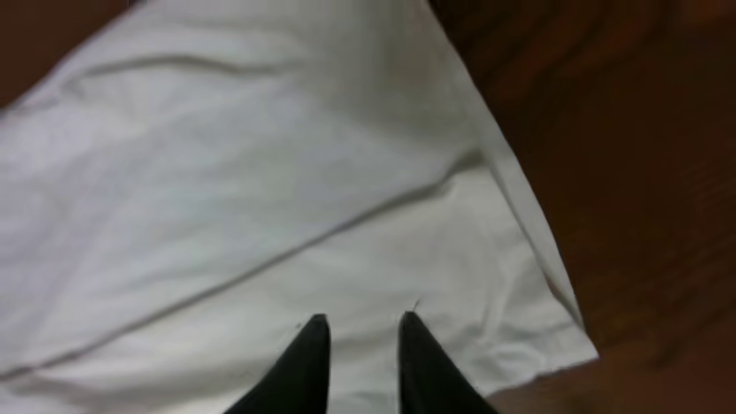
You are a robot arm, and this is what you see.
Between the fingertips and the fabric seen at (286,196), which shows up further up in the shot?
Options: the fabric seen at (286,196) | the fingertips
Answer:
the fabric seen at (286,196)
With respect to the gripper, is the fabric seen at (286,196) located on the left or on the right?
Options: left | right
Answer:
left
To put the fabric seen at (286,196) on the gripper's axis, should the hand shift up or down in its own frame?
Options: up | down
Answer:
down
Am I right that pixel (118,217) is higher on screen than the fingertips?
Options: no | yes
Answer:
yes
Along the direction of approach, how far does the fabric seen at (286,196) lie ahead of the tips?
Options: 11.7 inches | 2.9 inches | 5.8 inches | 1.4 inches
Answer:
5.8 inches
